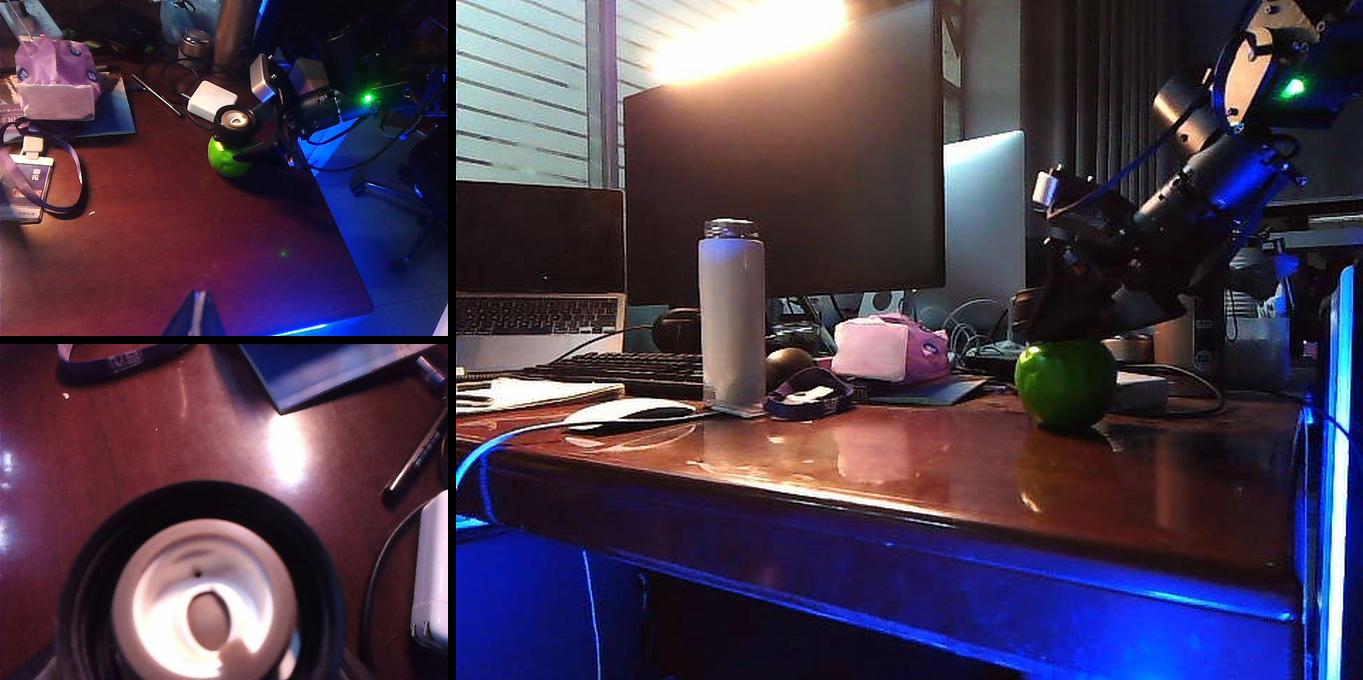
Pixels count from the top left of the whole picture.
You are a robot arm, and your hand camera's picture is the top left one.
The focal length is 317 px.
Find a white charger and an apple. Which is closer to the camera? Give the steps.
White charger: pixel (212, 100), depth ≈ 60.9 cm
Apple: pixel (226, 160), depth ≈ 49.3 cm
Depths: 49.3 < 60.9
Closer to the camera: apple
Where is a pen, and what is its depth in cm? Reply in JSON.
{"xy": [157, 95], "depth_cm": 61.6}
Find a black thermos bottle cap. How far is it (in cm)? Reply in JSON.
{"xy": [234, 122], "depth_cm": 46.8}
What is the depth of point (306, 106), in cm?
43.5
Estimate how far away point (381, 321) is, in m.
1.29
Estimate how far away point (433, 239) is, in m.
1.63
